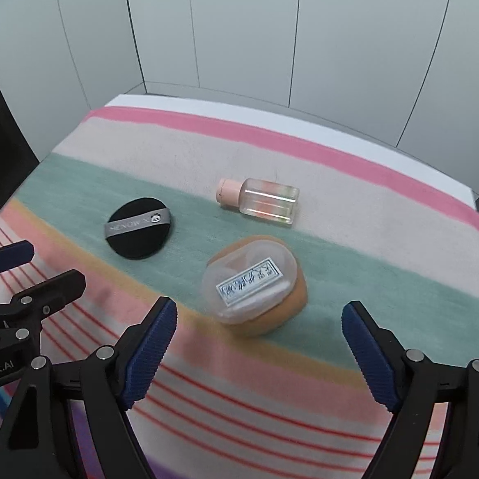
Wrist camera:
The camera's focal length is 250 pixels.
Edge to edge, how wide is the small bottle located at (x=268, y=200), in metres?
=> 0.027 m.
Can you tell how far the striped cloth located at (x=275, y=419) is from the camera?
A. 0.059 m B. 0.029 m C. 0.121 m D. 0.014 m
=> C. 0.121 m
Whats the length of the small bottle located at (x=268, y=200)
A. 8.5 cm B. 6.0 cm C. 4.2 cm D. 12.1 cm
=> B. 6.0 cm
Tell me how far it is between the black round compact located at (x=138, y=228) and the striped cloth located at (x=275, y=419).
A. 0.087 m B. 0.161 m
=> B. 0.161 m
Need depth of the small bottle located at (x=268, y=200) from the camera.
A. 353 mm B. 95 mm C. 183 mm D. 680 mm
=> C. 183 mm
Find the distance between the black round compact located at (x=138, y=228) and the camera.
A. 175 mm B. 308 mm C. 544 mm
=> A. 175 mm
